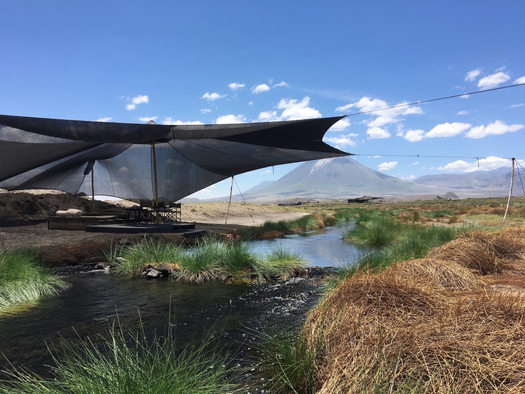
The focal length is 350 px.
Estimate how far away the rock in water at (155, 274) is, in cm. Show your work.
Edges: (146, 275), (162, 274)
Actual size: about 35.5 cm
Size in pixels = sqrt((162 - 146)^2 + (275 - 274)^2) = 16 px
Distance = focal length * actual size / size in pixels = 350 * 35.5 / 16 = 776.6 cm
